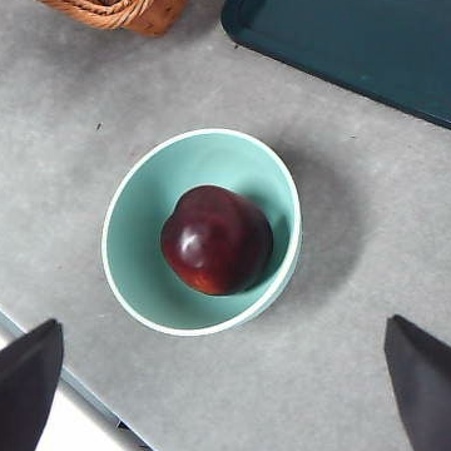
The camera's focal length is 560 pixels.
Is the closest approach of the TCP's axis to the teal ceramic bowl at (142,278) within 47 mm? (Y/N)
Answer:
N.
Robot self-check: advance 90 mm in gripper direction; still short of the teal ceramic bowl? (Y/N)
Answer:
Y.
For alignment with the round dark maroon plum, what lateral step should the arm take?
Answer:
6 mm left.
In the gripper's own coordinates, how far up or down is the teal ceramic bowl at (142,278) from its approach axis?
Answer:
93 mm down.
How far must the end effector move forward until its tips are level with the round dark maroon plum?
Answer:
168 mm.
